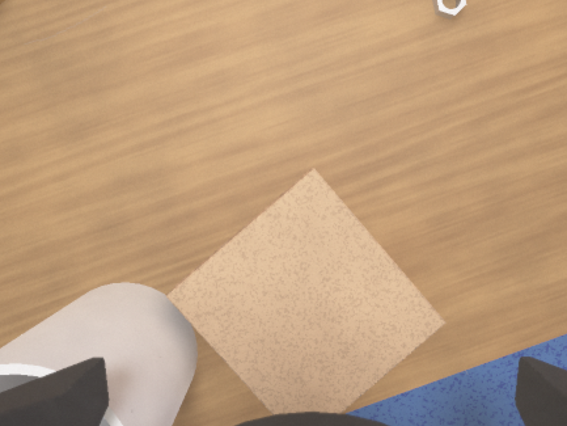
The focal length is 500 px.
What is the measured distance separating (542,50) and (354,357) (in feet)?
0.550

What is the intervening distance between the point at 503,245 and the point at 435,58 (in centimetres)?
9.6

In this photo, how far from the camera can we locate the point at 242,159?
234mm

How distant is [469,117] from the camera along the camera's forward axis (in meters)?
0.231

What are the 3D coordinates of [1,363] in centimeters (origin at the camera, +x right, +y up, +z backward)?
(-7.9, -4.2, -14.7)

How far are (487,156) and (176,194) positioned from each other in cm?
14.9

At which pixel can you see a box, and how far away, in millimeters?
[305,303], 216 millimeters

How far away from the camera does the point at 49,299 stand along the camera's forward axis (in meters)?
0.242

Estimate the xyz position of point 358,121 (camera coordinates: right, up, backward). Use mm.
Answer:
(35, 43, -232)

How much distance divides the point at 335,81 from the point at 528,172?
10.2 cm

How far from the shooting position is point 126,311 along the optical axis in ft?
0.668

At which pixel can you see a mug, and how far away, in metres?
(135,374), 0.170 metres

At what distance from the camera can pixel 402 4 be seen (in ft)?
0.741

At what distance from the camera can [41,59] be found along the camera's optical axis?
0.757 feet

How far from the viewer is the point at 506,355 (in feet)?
0.798

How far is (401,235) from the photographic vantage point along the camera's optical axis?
0.777 ft
